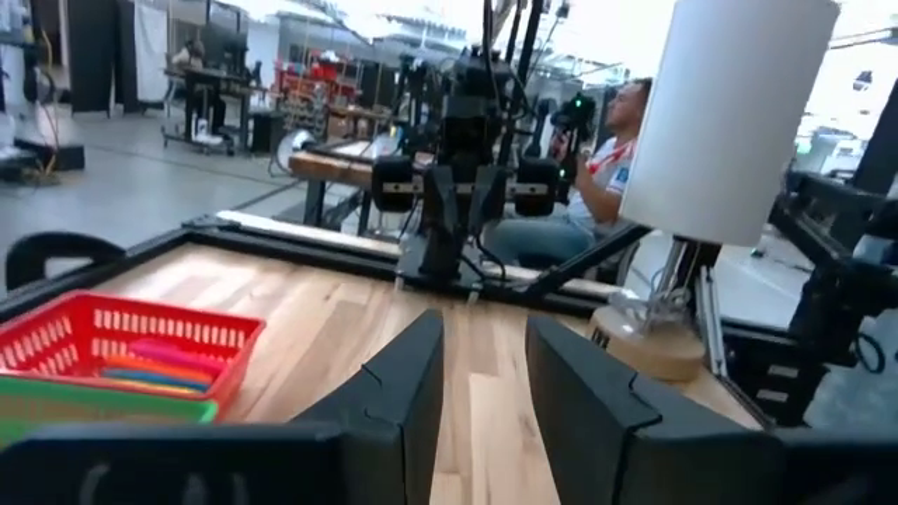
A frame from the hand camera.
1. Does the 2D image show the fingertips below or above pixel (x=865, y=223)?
below
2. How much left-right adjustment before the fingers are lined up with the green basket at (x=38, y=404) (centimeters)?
25 cm left
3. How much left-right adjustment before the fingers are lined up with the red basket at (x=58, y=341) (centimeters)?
31 cm left
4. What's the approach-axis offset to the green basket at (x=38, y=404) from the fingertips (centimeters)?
~12 cm
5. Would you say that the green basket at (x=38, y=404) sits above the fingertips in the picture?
no
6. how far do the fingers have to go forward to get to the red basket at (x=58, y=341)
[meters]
~0.21 m
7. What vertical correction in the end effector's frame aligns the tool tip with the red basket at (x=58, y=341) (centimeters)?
12 cm down
